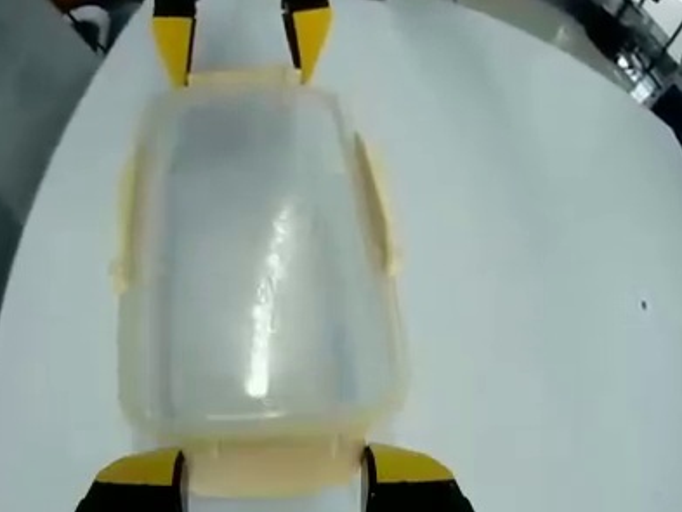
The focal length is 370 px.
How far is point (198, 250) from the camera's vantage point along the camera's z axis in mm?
188

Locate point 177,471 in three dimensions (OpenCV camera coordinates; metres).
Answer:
(-0.042, 0.059, 0.081)

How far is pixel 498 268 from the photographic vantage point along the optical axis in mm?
272

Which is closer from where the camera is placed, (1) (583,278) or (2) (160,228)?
(2) (160,228)

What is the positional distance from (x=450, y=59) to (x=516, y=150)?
142 millimetres

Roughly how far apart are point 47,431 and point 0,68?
0.289 m

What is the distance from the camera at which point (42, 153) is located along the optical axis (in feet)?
0.760

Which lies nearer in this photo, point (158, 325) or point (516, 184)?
point (158, 325)

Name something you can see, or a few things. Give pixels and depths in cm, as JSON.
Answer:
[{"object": "container", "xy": [259, 264], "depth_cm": 19.1}]

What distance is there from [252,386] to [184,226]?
0.096m

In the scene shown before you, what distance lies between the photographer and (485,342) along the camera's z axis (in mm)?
243

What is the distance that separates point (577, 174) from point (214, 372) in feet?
1.398

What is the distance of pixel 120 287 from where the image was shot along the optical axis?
19.3 cm

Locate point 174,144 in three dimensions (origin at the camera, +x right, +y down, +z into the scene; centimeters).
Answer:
(-10.4, -7.3, 21.0)

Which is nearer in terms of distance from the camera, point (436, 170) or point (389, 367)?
point (389, 367)

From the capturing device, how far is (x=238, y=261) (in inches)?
7.48

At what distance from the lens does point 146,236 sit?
0.186m

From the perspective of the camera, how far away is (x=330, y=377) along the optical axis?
175 mm
